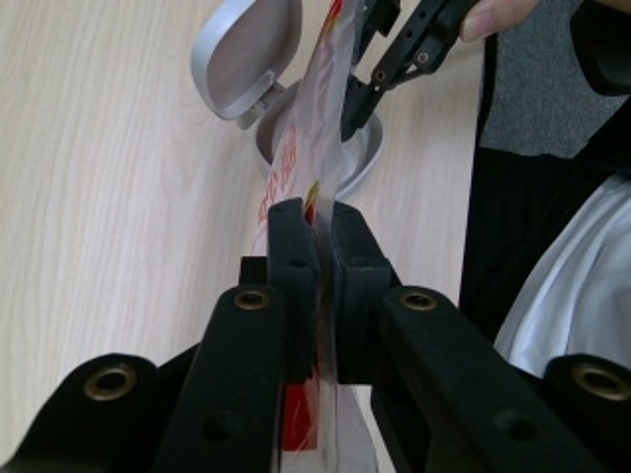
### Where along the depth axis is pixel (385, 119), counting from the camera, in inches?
15.1in.

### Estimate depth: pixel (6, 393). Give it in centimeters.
33.6cm.

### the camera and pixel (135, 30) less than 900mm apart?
Yes.

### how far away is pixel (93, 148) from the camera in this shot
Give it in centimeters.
37.0cm.

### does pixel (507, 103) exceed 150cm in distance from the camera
No.

